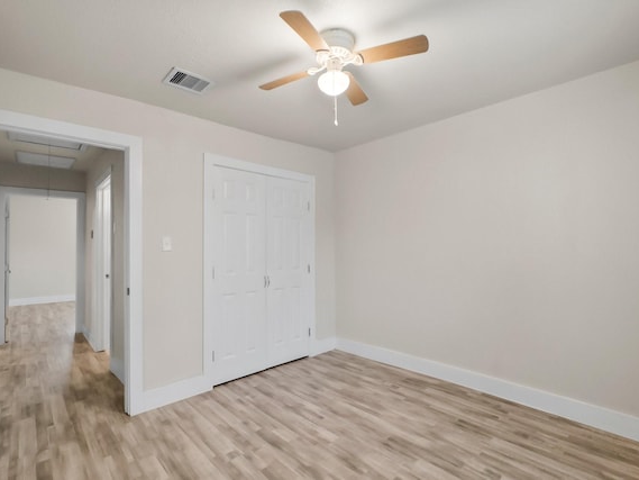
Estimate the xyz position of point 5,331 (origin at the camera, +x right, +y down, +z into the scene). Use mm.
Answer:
(-4277, 1238, 4563)

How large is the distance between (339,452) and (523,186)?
246 centimetres

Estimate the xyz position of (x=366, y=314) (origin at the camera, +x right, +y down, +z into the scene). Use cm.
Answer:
(56, 88, 398)

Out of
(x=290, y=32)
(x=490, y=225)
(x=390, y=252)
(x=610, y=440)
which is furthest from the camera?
(x=390, y=252)

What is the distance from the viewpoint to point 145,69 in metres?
2.24

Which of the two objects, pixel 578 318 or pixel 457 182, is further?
pixel 457 182

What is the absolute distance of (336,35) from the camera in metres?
1.86

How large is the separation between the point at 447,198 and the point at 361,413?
2.08 metres

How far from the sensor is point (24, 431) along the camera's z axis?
7.83 feet

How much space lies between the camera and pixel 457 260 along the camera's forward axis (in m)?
3.19

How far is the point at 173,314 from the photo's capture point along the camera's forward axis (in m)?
2.92

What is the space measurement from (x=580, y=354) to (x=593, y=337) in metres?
0.16

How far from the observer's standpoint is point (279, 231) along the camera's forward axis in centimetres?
378

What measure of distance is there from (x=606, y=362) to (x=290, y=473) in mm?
2298

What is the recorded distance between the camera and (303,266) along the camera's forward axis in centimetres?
403

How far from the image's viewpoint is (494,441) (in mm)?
2254

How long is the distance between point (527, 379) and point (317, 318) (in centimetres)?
221

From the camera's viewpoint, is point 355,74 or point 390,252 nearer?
point 355,74

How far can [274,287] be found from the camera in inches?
147

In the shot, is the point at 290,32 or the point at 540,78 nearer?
the point at 290,32

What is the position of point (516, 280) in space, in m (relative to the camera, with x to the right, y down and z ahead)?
(1.64, 0.34, 2.83)

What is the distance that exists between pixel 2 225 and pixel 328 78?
5220 mm

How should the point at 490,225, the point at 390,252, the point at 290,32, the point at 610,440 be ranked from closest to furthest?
the point at 290,32, the point at 610,440, the point at 490,225, the point at 390,252
